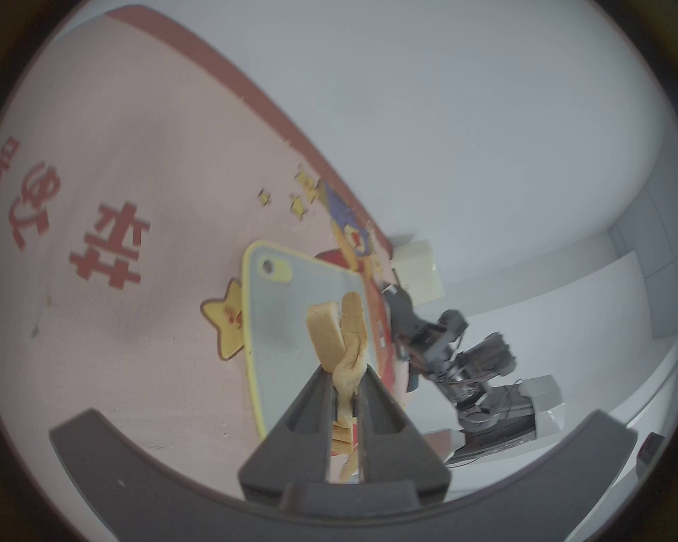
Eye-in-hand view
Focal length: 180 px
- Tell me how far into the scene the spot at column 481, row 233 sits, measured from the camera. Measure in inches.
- Depth: 29.5 inches.
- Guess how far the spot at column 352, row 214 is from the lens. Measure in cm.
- About 45.2 centimetres.
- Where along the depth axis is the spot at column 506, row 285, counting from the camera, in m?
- 1.128 metres or so.
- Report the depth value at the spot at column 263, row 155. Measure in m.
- 0.208 metres from the camera.
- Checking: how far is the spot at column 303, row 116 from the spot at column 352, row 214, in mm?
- About 249 millimetres apart.
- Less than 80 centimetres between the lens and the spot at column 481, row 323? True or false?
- false
